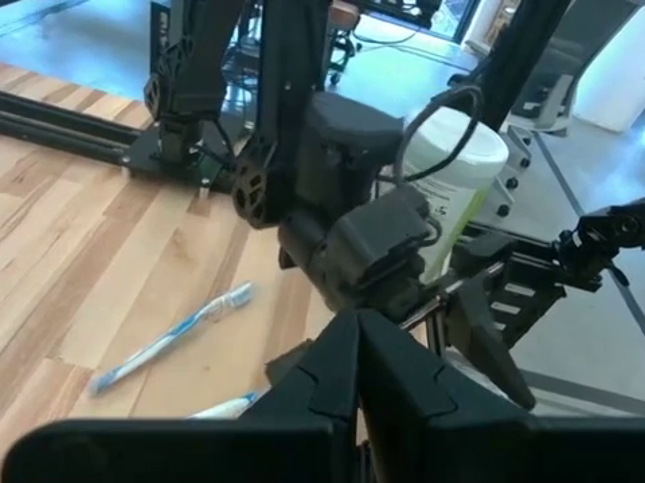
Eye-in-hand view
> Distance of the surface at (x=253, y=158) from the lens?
13.9 inches
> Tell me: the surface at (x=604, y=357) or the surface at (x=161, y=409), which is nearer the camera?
the surface at (x=161, y=409)
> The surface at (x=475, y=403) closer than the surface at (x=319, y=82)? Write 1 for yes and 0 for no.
1
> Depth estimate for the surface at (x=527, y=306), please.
26.1 inches
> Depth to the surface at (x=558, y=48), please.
83.2 inches
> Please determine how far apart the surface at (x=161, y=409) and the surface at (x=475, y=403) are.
14.3 inches
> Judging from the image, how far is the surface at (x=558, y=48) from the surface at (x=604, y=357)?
57.3 inches
